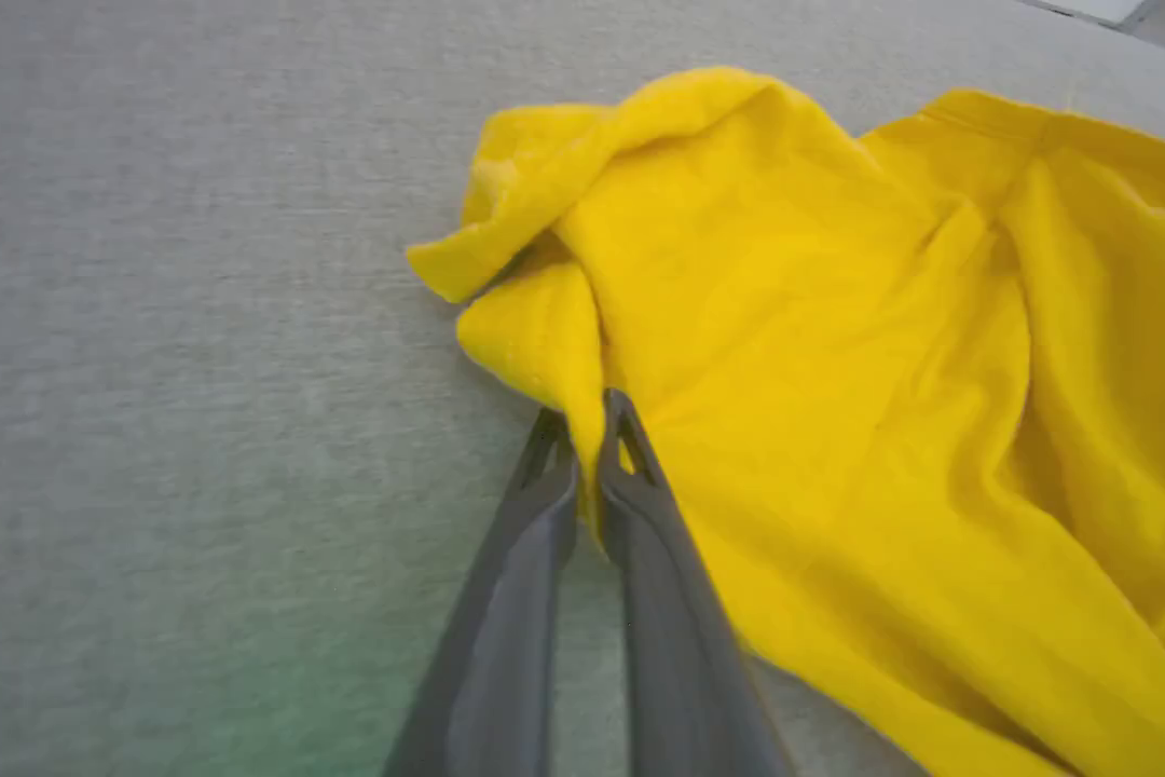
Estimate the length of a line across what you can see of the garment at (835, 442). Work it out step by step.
Real size: about 15.2 cm
Opposite edges: (835, 124), (835, 698)
Apparent size = 698 - 124 = 574 px
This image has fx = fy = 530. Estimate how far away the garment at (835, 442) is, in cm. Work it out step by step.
Depth = focal length * real size / apparent size = 530 * 15.2 / 574 = 14.0 cm
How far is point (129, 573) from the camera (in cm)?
8.8
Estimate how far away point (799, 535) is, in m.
0.12
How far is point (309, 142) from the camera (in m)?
0.13
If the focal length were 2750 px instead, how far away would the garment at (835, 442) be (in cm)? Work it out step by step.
Depth = focal length * real size / apparent size = 2750 * 15.2 / 574 = 72.8 cm
